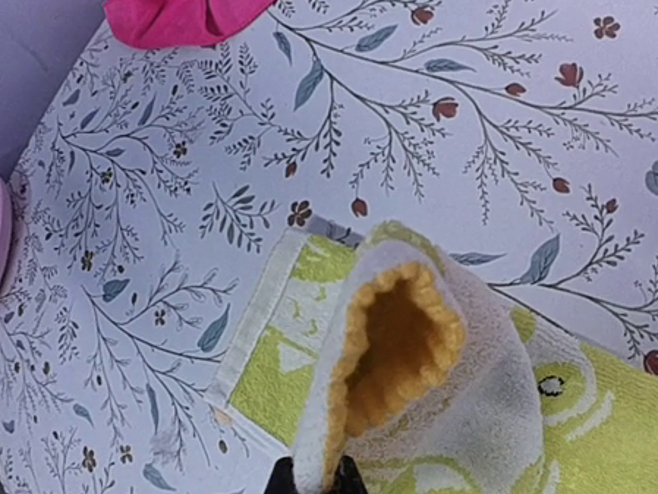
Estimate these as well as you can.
Figure out whether the spot at (290, 282) or the spot at (635, 411) is nearer the camera.
a. the spot at (635, 411)
b. the spot at (290, 282)
Answer:
a.
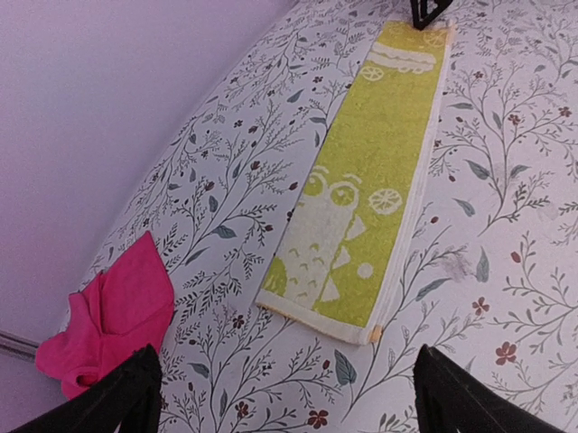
Figure out whether the spot at (207, 43) or the spot at (189, 328) is nearer the camera.
a. the spot at (189, 328)
b. the spot at (207, 43)
Answer:
a.
